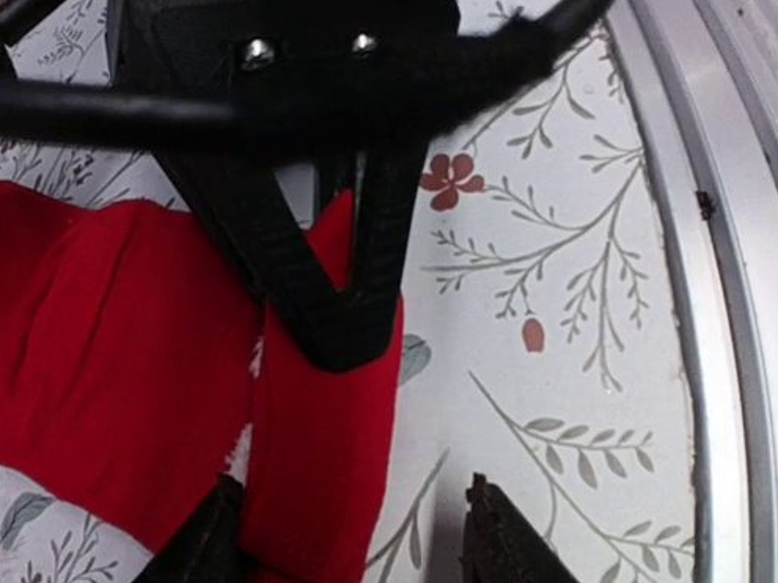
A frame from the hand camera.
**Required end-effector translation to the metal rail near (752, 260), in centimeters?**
10.5 right, 3.2 up and 4.0 forward

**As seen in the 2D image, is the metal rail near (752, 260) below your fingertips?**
no

